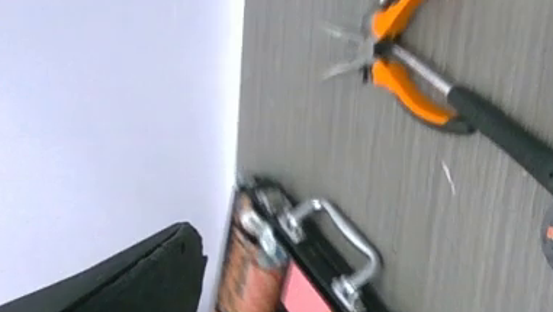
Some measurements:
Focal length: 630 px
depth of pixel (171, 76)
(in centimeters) 69.0
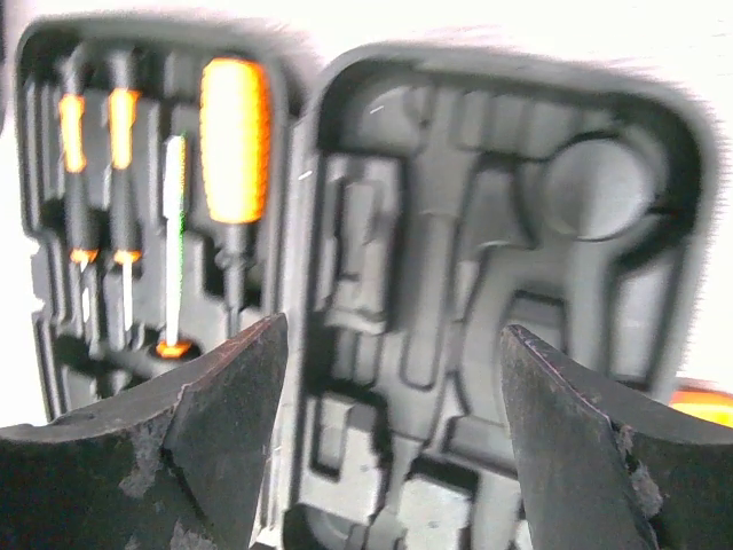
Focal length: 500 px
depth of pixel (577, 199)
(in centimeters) 17.2
